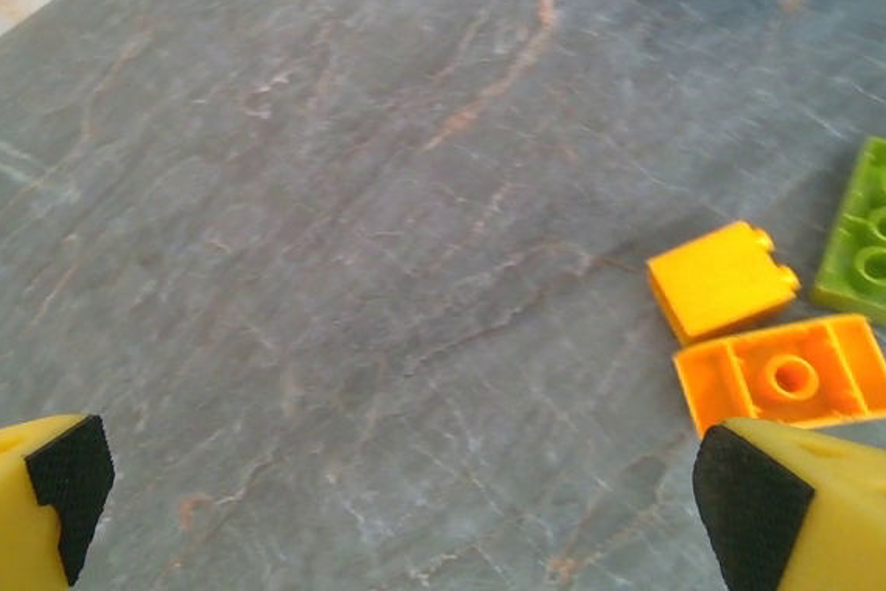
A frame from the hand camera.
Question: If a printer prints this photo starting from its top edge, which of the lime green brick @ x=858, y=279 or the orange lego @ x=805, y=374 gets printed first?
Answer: the lime green brick

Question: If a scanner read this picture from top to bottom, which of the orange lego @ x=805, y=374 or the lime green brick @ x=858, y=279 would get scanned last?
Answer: the orange lego

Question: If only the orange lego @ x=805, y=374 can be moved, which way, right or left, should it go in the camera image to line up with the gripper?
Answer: left

